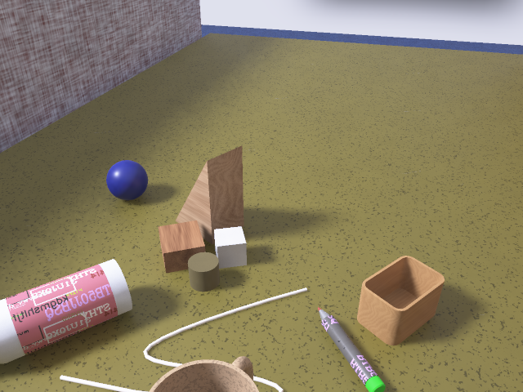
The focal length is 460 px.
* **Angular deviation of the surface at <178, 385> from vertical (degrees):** 2
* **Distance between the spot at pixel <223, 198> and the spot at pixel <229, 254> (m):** 0.071
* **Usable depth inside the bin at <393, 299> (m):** 0.043
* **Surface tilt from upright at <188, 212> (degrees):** 0
